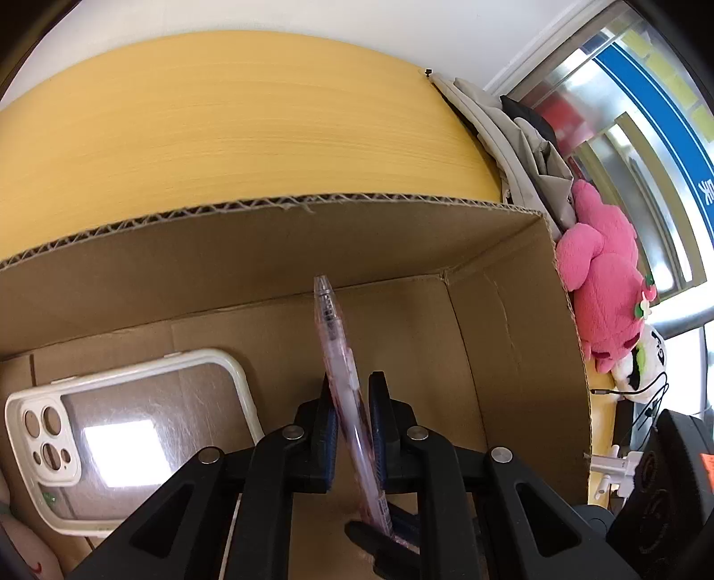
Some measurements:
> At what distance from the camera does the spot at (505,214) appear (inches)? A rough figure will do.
From the lens, the spot at (505,214) is about 4 inches away.
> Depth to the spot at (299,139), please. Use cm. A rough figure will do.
The distance between the lens and the spot at (299,139) is 18 centimetres.
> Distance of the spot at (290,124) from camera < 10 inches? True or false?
True
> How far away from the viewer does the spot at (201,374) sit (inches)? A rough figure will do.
From the lens, the spot at (201,374) is about 4 inches away.
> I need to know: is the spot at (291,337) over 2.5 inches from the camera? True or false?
True
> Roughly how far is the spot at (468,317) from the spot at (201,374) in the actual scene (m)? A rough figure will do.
As the crow flies, the spot at (468,317) to the spot at (201,374) is 0.16 metres.
